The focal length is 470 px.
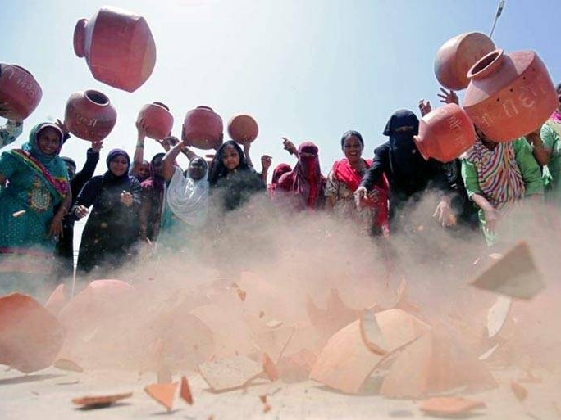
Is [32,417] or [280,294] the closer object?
[32,417]

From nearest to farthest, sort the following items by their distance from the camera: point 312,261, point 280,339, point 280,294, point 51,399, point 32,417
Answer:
point 32,417
point 51,399
point 280,339
point 280,294
point 312,261

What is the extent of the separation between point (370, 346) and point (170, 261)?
2.63m

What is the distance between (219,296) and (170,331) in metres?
0.36

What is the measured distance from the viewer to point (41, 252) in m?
3.95

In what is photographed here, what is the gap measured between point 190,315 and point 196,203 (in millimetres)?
2036

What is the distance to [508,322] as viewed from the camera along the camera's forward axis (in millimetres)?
2416

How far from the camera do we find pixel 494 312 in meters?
2.50

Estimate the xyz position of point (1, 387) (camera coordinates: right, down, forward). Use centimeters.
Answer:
(-122, 78, 203)

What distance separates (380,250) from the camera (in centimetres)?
407

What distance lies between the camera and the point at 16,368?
234cm

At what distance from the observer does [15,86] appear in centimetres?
388

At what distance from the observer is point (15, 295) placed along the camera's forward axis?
7.94 ft

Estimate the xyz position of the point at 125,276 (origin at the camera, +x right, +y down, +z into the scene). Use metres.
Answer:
(-1.42, 0.61, 4.25)

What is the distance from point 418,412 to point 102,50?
10.2 ft

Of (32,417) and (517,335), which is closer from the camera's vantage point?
(32,417)

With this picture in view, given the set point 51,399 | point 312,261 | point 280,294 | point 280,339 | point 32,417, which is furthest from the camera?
point 312,261

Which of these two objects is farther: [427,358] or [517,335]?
[517,335]

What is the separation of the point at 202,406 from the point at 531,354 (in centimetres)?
169

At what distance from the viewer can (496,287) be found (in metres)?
1.96

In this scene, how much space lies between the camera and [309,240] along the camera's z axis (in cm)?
409

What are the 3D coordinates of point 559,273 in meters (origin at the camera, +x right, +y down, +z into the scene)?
(1.94, 0.44, 3.25)

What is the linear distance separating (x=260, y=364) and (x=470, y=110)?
2167mm
